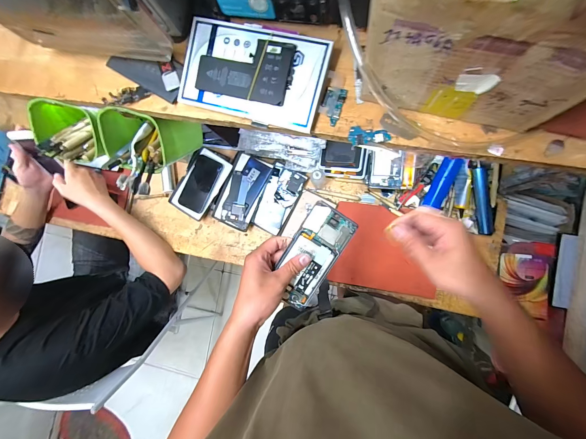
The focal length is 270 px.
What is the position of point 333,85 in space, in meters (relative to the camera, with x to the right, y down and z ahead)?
(0.046, -0.150, 0.299)

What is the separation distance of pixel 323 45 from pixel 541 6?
0.629 feet

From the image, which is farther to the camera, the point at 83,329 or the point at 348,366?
the point at 83,329

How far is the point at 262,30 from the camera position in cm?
29.9

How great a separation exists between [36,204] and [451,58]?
1.00 m

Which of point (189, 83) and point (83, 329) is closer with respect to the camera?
point (189, 83)

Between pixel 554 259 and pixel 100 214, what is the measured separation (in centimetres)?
111.5

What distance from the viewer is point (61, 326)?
58.6 centimetres

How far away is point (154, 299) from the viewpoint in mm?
686

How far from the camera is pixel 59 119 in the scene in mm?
435

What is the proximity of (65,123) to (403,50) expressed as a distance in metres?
0.53

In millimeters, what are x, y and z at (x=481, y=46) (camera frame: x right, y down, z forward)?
(126, -116, 179)

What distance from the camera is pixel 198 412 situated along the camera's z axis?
0.33m

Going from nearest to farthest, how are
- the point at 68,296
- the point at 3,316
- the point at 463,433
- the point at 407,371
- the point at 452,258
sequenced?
the point at 463,433 → the point at 407,371 → the point at 452,258 → the point at 3,316 → the point at 68,296

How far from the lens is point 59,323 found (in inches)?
23.30

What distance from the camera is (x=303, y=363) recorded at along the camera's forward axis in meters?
0.33

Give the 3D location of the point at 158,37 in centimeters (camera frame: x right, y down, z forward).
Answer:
(-14.3, -19.2, 28.2)

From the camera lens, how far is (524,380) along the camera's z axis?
0.993 feet

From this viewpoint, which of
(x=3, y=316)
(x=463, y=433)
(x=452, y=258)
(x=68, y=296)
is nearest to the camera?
(x=463, y=433)

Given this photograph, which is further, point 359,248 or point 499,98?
point 359,248

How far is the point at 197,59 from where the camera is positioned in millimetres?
307

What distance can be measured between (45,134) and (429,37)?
533 mm

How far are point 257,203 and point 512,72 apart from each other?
0.57 m
